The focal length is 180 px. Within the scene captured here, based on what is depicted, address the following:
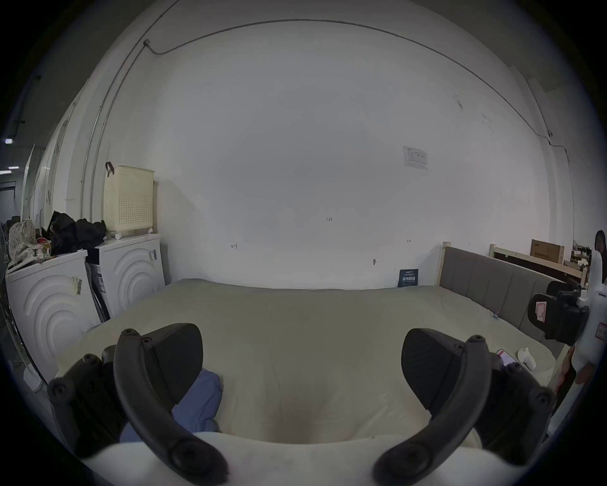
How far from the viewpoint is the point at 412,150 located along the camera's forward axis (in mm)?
1089

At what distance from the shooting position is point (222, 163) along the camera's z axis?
1.098m

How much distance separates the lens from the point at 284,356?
20.93 inches

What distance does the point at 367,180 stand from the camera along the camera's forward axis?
1126 mm

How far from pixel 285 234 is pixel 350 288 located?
1.937 feet

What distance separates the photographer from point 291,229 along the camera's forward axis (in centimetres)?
117.0

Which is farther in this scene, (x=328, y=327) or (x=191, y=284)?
(x=191, y=284)

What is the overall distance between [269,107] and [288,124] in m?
0.207

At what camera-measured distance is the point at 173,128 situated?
103.2 centimetres

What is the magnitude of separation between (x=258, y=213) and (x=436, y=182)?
4.549ft

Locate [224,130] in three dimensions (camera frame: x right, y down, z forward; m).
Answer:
(-0.577, -0.824, 1.057)

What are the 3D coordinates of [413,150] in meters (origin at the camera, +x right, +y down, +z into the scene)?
(0.840, -0.717, 1.088)

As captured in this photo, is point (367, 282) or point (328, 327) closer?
point (328, 327)

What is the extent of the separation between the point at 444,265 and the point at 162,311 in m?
1.844

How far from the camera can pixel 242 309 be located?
83.1 cm

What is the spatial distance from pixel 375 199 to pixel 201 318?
4.097 feet

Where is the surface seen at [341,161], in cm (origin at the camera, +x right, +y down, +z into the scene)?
(25.4, -55.1, 110.6)

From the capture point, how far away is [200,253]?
119.2cm

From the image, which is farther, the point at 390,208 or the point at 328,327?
the point at 390,208

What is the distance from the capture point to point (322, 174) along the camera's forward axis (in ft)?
3.676

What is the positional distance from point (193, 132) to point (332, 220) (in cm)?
127.1
